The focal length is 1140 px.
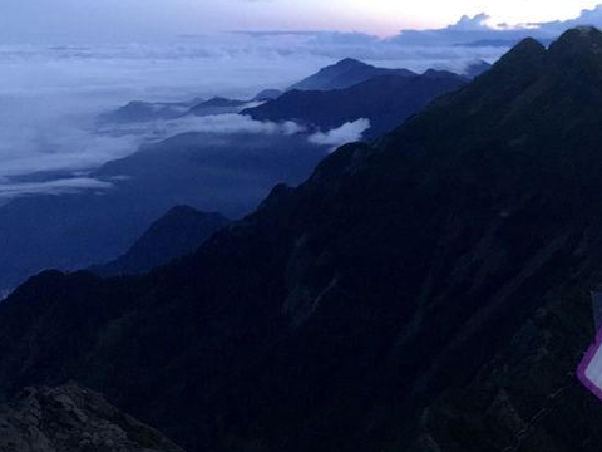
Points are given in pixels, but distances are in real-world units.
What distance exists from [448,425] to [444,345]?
2934 centimetres

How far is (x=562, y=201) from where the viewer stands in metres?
71.9

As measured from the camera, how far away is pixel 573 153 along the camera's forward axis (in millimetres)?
73322

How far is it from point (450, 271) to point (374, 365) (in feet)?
27.8

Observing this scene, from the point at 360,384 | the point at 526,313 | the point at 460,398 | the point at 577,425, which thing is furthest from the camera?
the point at 360,384

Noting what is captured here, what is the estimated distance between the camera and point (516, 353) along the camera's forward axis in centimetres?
5382

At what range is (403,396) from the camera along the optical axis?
7219 cm

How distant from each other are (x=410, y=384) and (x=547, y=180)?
16293 millimetres

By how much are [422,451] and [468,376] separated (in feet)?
65.6

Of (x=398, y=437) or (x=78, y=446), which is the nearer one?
(x=78, y=446)

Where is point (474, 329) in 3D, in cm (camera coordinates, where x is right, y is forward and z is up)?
(1093, 7073, -652)

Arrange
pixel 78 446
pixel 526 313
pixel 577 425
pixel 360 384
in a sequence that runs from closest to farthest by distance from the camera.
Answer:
pixel 78 446, pixel 577 425, pixel 526 313, pixel 360 384

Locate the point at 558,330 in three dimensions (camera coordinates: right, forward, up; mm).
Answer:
(12104, 52477, -4923)

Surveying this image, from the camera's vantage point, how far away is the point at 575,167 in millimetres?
71876

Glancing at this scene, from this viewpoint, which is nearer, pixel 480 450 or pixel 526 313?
pixel 480 450

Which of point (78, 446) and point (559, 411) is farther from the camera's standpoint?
point (559, 411)

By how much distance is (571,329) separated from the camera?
171 ft

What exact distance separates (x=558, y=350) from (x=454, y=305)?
25507mm

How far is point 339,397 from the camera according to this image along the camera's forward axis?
256 ft

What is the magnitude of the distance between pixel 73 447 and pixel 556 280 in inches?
1938

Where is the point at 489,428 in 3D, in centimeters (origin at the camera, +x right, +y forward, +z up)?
(754, 4479, -811)

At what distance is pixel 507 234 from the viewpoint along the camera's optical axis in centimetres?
7479

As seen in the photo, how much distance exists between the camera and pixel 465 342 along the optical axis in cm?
7008
